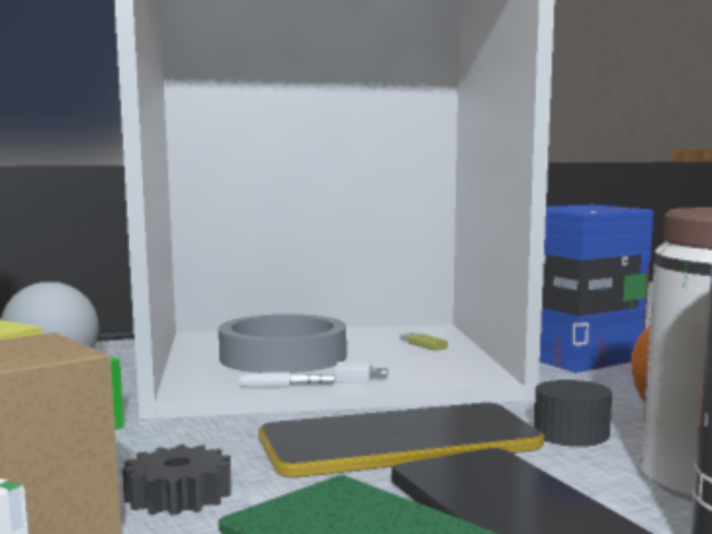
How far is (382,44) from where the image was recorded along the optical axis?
2.444 ft

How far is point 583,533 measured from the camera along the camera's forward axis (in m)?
0.36

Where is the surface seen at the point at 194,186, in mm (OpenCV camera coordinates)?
(-130, -65, 742)

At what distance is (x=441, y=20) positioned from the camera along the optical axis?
29.45 inches

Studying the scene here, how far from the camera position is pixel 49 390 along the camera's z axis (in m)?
0.36

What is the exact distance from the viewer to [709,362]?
0.34m

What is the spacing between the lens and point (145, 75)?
0.58m

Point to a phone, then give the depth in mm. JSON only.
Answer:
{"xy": [392, 439], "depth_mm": 488}

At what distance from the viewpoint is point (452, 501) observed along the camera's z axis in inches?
15.77

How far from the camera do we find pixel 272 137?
0.74 m
